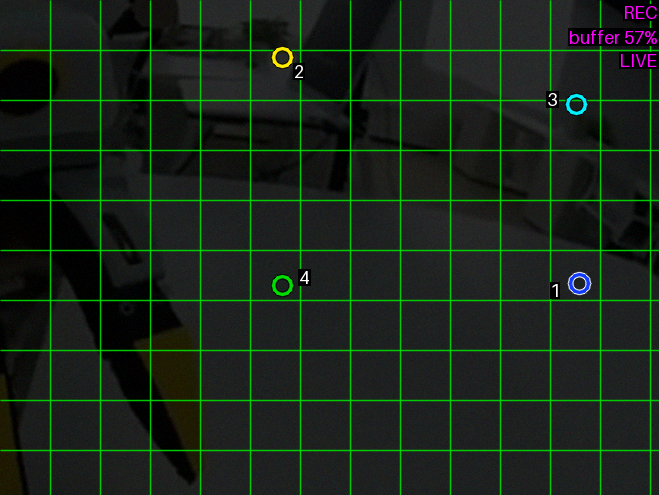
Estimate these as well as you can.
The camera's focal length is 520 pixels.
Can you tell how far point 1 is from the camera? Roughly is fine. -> About 81 centimeters
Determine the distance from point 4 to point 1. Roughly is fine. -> About 55 centimeters
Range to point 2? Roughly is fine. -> About 341 centimeters
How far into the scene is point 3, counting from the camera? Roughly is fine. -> About 493 centimeters
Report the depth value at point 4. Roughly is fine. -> About 52 centimeters
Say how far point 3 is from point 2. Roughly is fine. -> About 329 centimeters
